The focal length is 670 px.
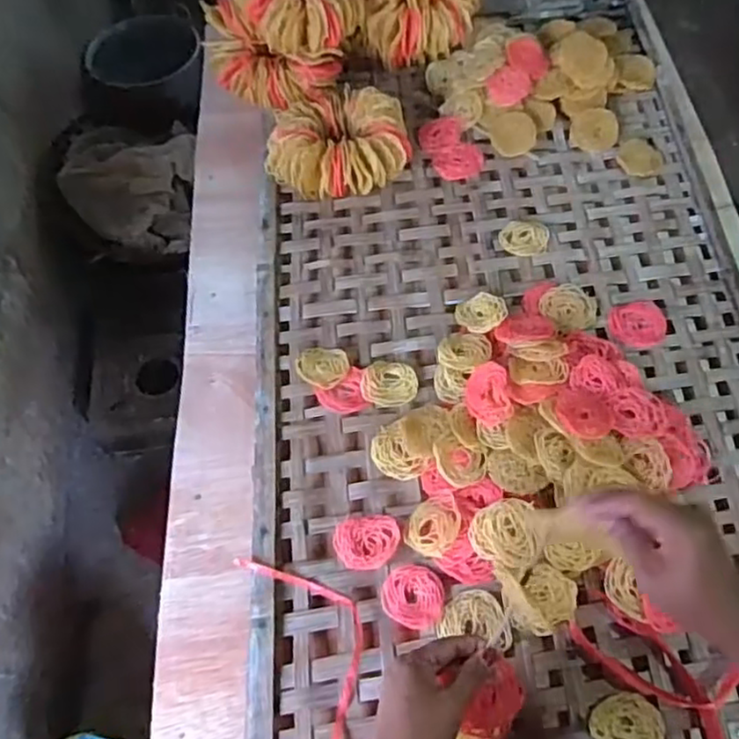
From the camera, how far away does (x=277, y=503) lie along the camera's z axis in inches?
29.02

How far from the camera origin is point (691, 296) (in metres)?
0.83

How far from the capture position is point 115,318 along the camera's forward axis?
1.48 meters

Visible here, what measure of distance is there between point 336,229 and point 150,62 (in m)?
1.17

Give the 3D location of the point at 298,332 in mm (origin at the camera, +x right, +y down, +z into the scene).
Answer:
(-81, -44, 839)

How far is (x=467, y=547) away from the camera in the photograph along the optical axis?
68.2cm

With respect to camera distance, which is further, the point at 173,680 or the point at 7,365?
the point at 7,365

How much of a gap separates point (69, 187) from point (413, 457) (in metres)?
1.12

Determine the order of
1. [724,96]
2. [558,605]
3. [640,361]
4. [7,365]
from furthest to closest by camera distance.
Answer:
[724,96], [7,365], [640,361], [558,605]

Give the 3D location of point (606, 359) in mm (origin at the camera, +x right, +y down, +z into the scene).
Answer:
(286, -11, 768)

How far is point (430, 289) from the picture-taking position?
861mm

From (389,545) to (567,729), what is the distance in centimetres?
24.7

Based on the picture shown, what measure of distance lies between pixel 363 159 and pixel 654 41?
518mm

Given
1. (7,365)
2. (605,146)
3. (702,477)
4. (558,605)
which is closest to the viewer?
(558,605)

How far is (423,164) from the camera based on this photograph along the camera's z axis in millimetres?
964

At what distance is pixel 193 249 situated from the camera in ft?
3.06

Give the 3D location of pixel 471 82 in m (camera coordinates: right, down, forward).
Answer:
(0.156, -0.420, 0.983)

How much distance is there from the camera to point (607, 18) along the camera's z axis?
101.9 cm

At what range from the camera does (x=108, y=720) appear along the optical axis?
130.5cm

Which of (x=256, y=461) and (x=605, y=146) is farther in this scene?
(x=605, y=146)

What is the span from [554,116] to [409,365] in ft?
1.51

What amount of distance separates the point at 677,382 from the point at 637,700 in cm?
36.3

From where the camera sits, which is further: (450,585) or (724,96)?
(724,96)
